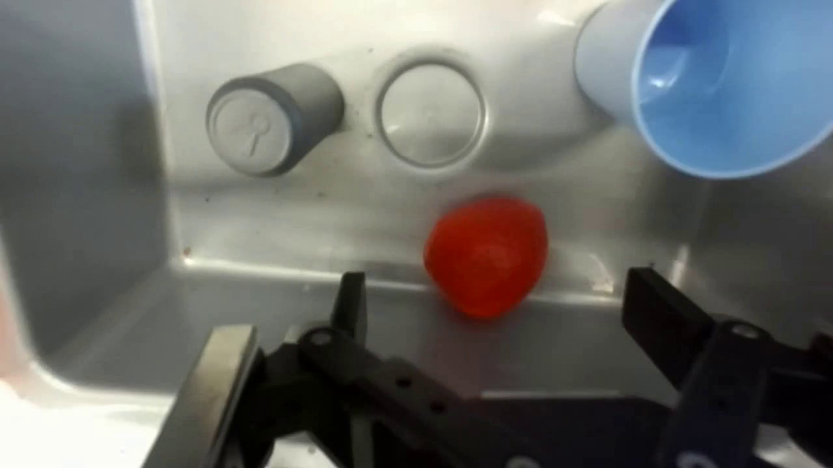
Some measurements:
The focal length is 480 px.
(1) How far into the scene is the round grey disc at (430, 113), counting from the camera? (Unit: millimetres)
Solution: 182 mm or so.
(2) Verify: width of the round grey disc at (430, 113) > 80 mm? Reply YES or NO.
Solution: NO
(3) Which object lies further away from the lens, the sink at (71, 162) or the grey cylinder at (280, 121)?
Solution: The sink is the farther one.
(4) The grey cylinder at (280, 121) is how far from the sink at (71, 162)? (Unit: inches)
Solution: About 3.0 in apart.
